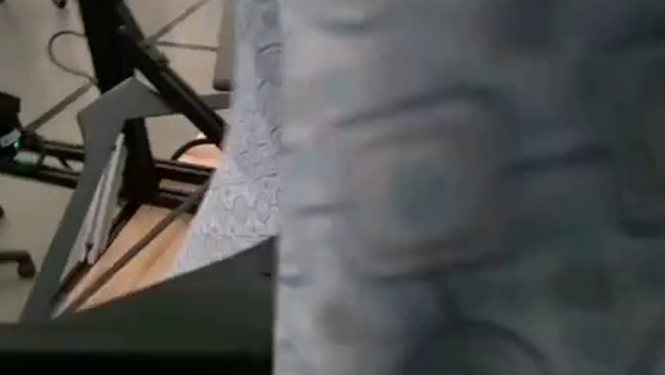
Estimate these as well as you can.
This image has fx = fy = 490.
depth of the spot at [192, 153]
70.7 centimetres
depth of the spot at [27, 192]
183.4 centimetres
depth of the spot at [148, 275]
53.2 centimetres
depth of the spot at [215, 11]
360.5 centimetres
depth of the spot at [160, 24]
336.4 centimetres
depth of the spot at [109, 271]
52.3 centimetres
